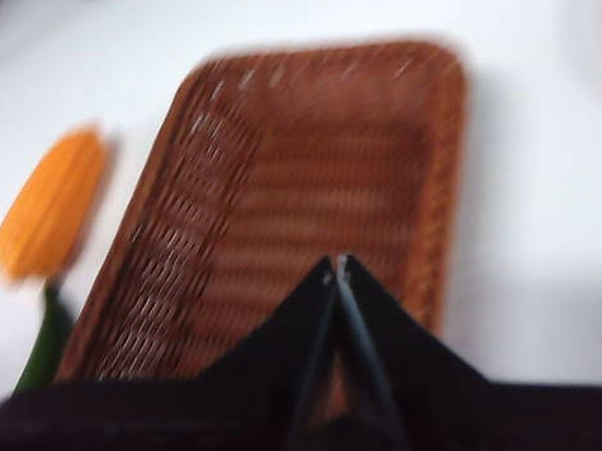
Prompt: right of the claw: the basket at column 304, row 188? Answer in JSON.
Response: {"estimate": false}

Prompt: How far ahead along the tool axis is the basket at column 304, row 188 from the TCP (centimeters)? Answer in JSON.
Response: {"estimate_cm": 23.4}

